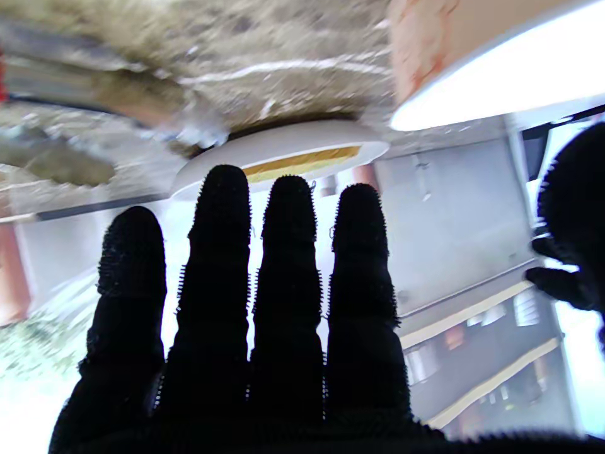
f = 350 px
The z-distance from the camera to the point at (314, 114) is 0.32 meters.
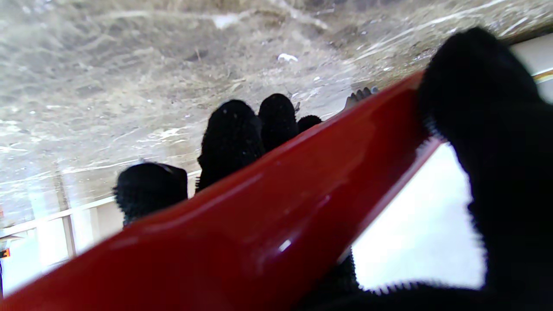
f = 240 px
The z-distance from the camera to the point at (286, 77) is 0.14 meters.
